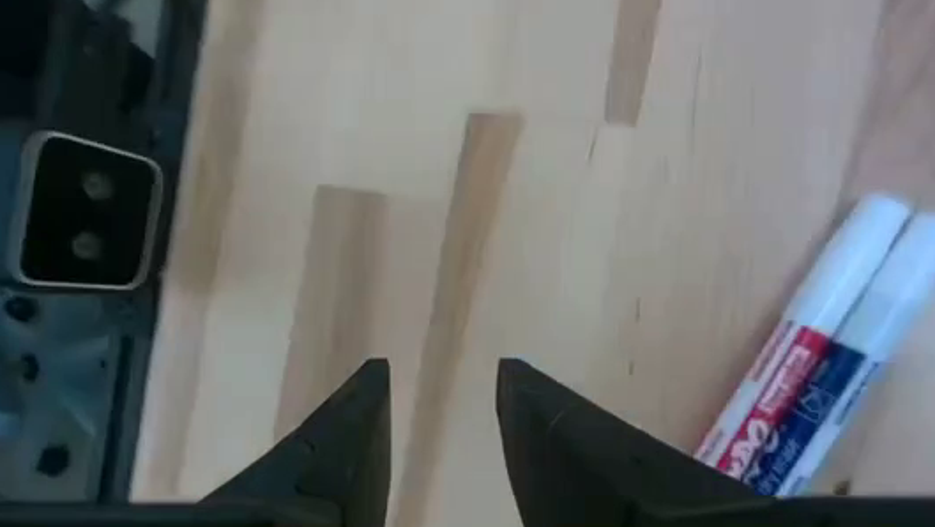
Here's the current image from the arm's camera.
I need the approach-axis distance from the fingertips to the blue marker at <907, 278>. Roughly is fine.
11 mm

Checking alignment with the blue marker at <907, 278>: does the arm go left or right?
right

